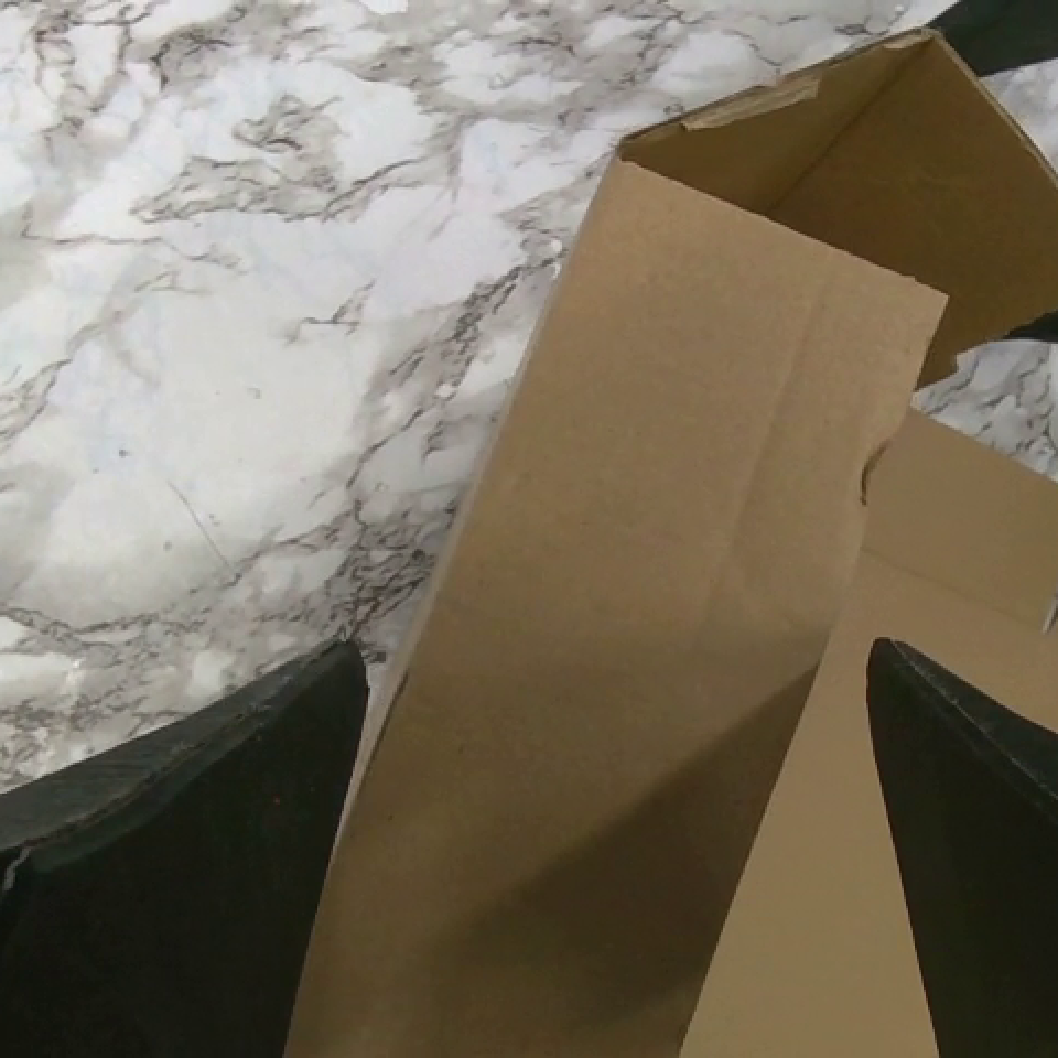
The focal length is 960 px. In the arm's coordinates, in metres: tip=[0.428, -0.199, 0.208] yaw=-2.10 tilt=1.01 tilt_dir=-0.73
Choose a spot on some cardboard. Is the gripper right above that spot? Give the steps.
Cardboard: pixel (673, 512)
Going straight down, the gripper lands at: (613, 660)
Gap right in the image ≈ 0.009 m
Gap up in the image ≈ 0.023 m
Image right, in the arm's axes = (cos(yaw), sin(yaw)) = (cos(-2.10), sin(-2.10)) = (-0.505, -0.863)
Image up, in the arm's axes = (-sin(yaw), cos(yaw)) = (0.863, -0.505)
Move = gap right * image right + gap up * image up = 0.009 * (-0.505, -0.863) + 0.023 * (0.863, -0.505) = (0.015, -0.019) m
Goal = tip + move = (0.428, -0.199) + (0.015, -0.019) = (0.443, -0.218) m
Distance to move = sqrt(0.015^2 + (-0.019)^2) = 0.024 m
Lined up (within 0.02 m)? 0.024 >= 0.02, so no
